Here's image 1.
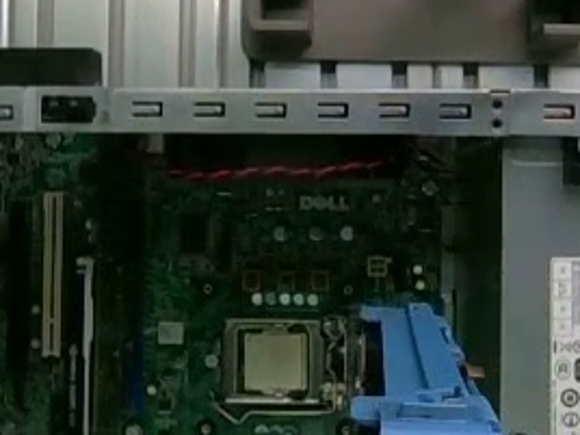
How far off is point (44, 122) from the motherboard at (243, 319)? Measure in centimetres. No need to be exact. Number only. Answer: 19
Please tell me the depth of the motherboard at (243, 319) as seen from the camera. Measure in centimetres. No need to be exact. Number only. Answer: 46
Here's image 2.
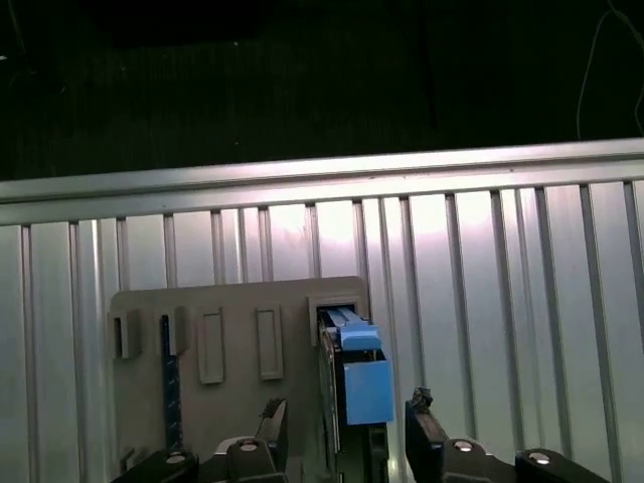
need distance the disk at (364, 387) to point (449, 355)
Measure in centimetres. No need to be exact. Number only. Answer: 18
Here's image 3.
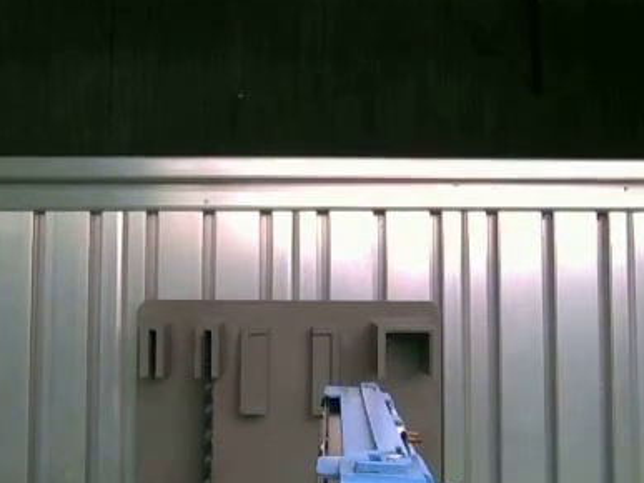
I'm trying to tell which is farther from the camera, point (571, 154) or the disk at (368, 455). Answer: point (571, 154)
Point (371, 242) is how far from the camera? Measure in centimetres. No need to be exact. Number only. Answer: 46
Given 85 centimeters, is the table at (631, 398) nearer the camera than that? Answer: Yes.
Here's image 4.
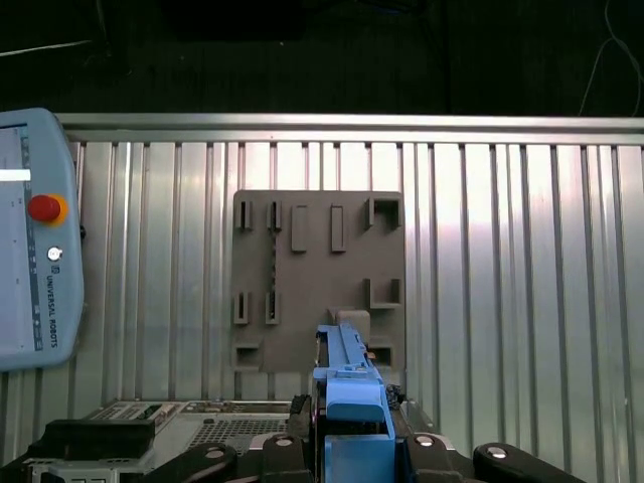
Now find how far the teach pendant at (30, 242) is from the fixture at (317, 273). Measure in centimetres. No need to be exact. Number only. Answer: 33
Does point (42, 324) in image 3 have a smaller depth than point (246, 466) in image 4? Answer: No.
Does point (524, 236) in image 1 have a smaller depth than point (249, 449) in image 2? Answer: No.
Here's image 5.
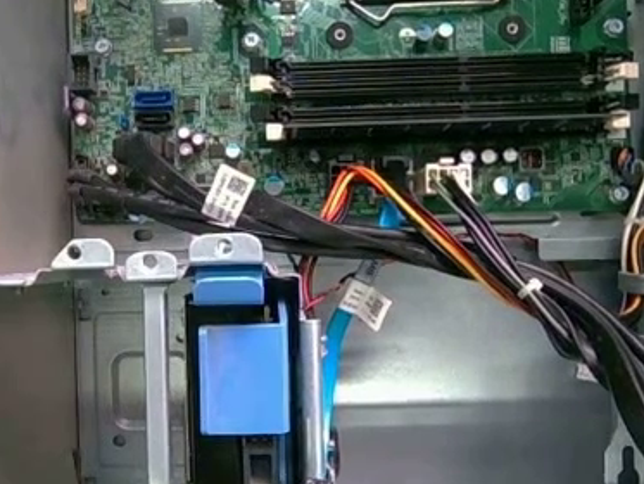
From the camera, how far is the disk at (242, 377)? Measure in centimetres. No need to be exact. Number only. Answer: 16
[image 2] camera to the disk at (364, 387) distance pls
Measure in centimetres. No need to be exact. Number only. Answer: 17
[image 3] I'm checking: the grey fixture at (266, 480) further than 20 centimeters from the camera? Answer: Yes.
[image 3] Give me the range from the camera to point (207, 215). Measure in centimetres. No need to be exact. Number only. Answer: 47
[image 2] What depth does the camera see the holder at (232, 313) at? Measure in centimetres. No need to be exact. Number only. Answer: 32
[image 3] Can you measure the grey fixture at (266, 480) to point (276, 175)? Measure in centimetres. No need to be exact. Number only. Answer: 21
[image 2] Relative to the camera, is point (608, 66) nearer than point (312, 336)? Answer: No.
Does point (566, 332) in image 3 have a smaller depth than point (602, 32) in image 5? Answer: No.
